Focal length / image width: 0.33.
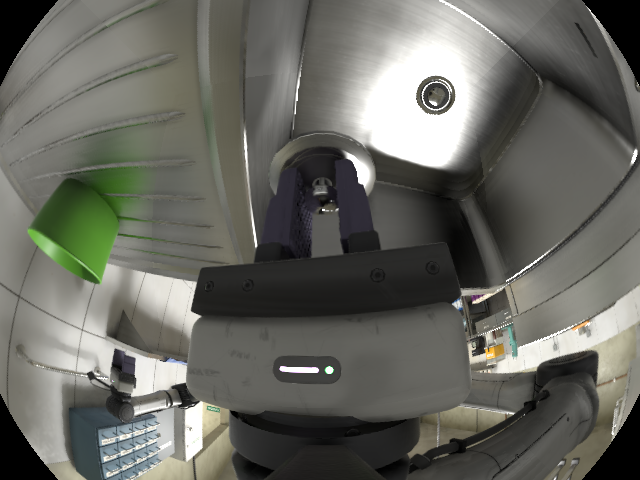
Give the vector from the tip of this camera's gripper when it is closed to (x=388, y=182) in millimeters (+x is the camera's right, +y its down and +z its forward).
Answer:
(174, -116, 389)

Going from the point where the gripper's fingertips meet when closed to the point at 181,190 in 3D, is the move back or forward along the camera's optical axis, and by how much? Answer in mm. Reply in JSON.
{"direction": "forward", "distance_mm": 47}

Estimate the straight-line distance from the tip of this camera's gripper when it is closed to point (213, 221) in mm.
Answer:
148

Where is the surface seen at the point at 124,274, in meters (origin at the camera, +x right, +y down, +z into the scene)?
(-0.907, 0.160, 0.690)

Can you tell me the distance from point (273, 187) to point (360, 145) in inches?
2.39

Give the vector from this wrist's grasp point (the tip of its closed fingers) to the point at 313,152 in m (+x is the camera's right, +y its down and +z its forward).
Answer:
(-0.005, -0.016, -0.018)

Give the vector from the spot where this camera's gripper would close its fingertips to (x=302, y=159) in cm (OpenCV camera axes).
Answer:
(-1.1, -1.3, -1.4)

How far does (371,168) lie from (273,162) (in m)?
0.058

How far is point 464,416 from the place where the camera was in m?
2.443

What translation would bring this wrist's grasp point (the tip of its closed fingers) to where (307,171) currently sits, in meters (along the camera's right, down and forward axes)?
(-0.009, -0.008, -0.008)

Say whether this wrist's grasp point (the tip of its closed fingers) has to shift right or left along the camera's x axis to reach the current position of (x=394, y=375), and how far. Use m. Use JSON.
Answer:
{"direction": "right", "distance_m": 0.018}

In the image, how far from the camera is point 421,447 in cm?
215.2

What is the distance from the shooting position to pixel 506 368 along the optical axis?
203.8 cm

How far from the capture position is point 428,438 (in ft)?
8.061

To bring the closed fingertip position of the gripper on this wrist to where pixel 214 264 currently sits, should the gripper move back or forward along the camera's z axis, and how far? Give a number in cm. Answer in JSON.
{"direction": "forward", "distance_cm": 17.3}

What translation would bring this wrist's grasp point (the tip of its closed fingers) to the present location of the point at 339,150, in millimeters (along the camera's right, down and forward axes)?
(9, -17, -19)

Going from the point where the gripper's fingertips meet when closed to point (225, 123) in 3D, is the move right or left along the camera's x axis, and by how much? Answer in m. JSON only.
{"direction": "left", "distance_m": 0.065}

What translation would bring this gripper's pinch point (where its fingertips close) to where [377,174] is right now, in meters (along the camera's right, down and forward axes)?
(0.140, -0.129, 0.369)

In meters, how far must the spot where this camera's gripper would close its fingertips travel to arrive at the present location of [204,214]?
0.147

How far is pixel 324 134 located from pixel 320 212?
44 millimetres
